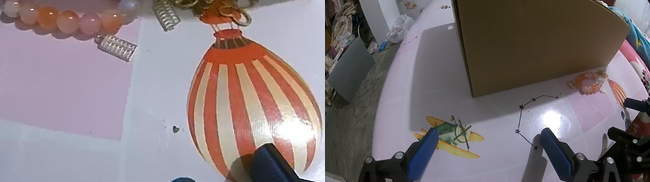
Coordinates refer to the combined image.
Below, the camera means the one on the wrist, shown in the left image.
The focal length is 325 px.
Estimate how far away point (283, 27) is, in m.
0.15
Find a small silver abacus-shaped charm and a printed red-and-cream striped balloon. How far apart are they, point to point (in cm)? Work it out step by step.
Small silver abacus-shaped charm: pixel (118, 48), depth ≈ 14.3 cm
Printed red-and-cream striped balloon: pixel (254, 107), depth ≈ 12.9 cm
Gap in the image plane ≈ 6.3 cm
Depth gap = 14.3 − 12.9 = 1.4 cm
Total distance = √(gap in the image plane² + depth gap²) = √(6.3² + 1.4²) = 6.5 cm
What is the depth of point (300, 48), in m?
0.14
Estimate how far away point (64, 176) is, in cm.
11.8
